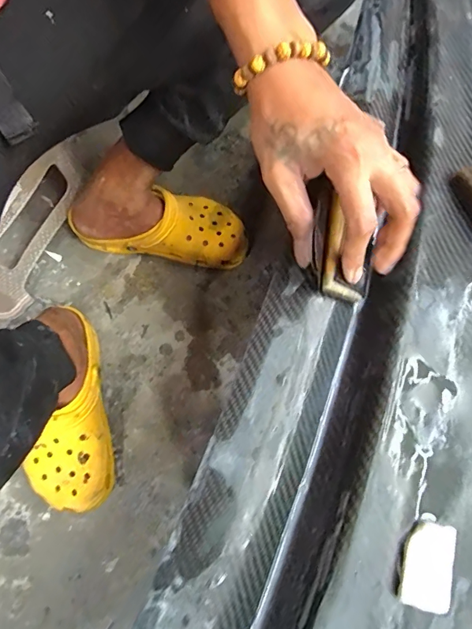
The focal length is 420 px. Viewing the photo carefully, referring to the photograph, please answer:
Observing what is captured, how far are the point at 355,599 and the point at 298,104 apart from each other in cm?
30.4

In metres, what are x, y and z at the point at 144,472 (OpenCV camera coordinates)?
(-0.123, 0.212, 0.566)

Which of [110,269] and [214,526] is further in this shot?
[110,269]

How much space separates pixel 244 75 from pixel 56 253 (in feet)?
1.55

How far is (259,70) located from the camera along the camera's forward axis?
0.27 m

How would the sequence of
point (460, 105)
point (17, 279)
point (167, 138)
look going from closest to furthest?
point (460, 105) < point (167, 138) < point (17, 279)

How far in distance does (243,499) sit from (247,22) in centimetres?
30.9

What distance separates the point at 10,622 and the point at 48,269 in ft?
1.52

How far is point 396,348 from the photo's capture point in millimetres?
289

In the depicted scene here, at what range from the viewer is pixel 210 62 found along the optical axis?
1.373 ft

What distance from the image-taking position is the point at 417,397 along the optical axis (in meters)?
0.29

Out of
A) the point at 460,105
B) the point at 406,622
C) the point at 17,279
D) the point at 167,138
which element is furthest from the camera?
the point at 17,279

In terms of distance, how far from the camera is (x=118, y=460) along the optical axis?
22.39 inches

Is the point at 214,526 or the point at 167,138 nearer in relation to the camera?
the point at 214,526

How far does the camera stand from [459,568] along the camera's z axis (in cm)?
25.5

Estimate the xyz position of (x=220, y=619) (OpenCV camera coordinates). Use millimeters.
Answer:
(-10, 190, 261)

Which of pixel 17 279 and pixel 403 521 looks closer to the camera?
pixel 403 521

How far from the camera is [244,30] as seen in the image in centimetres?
27.2

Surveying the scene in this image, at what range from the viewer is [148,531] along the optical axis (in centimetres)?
54.5

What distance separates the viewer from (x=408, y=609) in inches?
9.88

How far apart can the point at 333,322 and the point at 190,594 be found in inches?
8.11

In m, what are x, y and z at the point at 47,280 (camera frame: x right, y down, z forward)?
(-0.288, -0.052, 0.642)

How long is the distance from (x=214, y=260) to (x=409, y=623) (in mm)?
478
